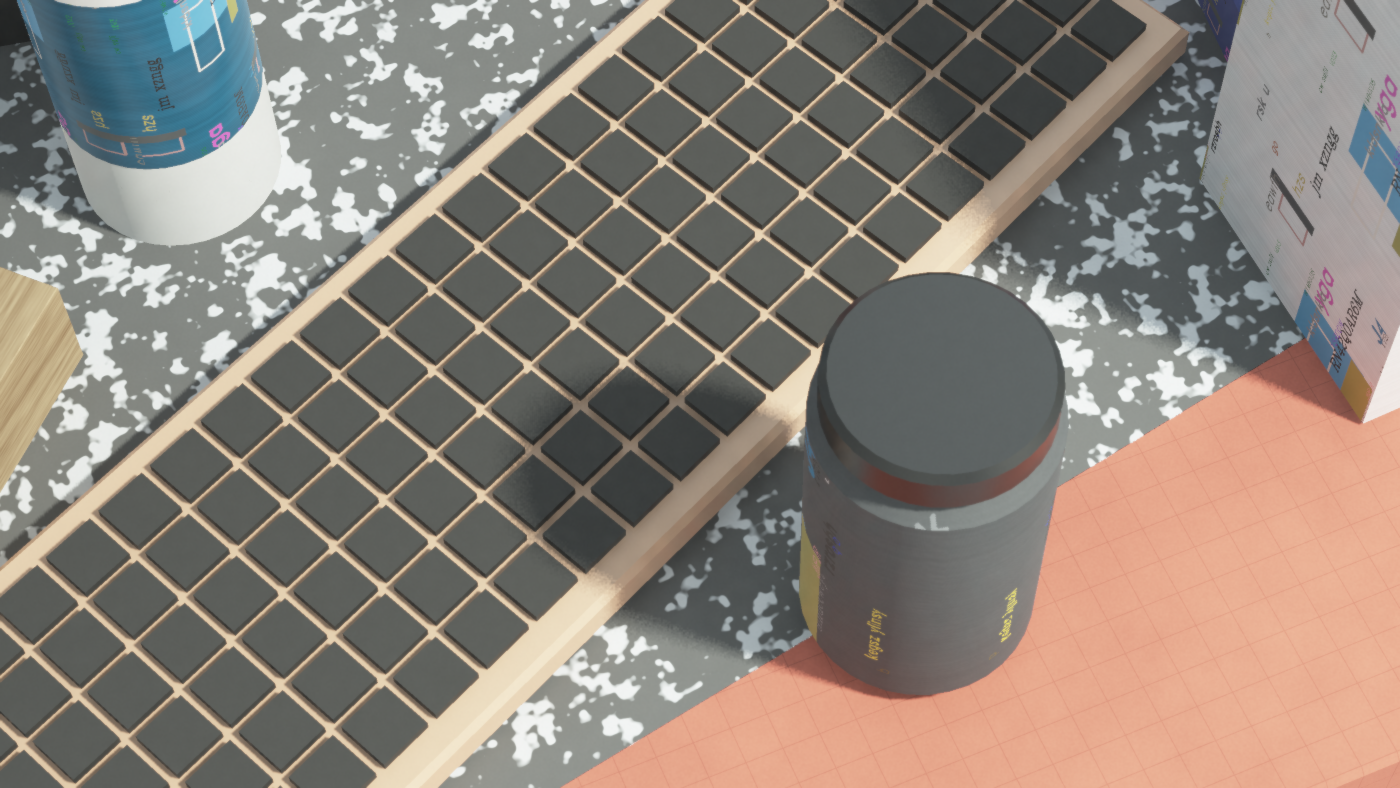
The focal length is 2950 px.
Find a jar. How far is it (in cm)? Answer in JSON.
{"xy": [929, 480], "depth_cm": 68.8}
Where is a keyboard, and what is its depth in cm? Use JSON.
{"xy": [532, 388], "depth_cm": 82.1}
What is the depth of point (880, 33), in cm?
88.4
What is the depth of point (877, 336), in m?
0.706
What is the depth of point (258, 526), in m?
0.803
